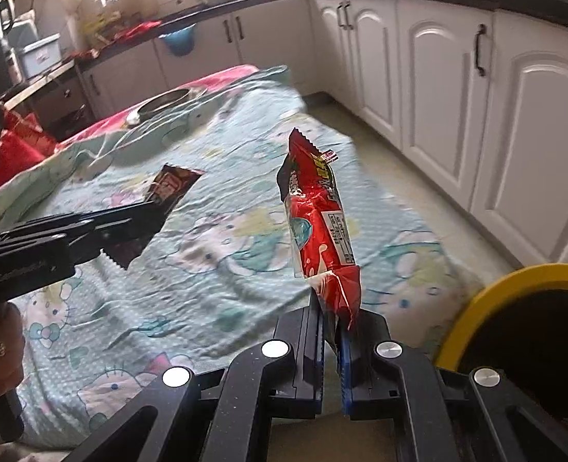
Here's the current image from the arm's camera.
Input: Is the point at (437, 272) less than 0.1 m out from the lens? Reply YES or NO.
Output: NO
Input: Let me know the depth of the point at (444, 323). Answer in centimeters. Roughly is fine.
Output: 22 cm
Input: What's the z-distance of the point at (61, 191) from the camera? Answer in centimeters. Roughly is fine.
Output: 46 cm
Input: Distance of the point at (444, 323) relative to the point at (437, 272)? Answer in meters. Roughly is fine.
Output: 0.04 m
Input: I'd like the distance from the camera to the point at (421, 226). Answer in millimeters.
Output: 273 mm
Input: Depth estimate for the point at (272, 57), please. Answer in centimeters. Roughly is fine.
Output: 152 cm
